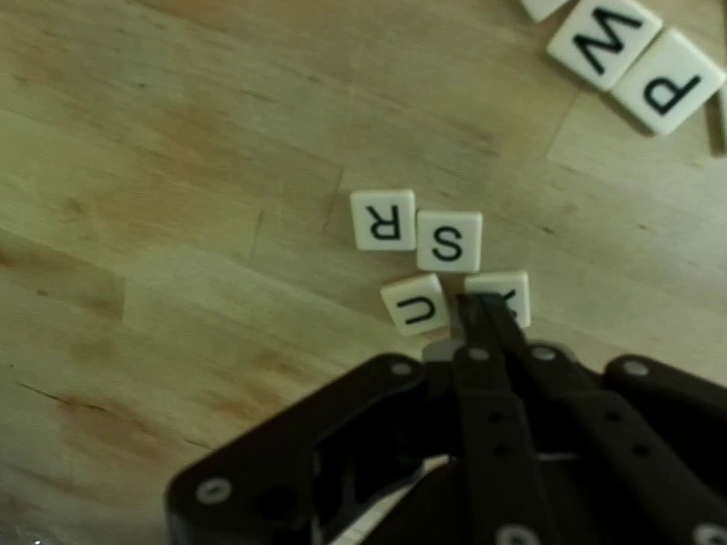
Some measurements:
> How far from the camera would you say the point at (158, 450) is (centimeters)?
25 cm.
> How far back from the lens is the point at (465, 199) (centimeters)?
16 cm.
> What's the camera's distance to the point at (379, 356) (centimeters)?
12 cm.
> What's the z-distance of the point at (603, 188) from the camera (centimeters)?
15 cm.
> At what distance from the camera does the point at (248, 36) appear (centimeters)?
15 cm.
